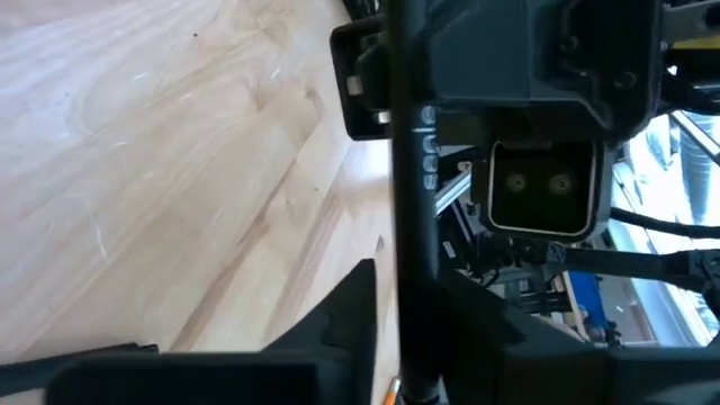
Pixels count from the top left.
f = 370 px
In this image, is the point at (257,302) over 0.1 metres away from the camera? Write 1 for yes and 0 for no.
1
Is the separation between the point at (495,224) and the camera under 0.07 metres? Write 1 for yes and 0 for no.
0
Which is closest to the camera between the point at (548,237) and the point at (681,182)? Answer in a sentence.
It looks like the point at (548,237) is nearer.
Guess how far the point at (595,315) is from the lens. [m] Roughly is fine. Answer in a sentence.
I'd estimate 3.15 metres.
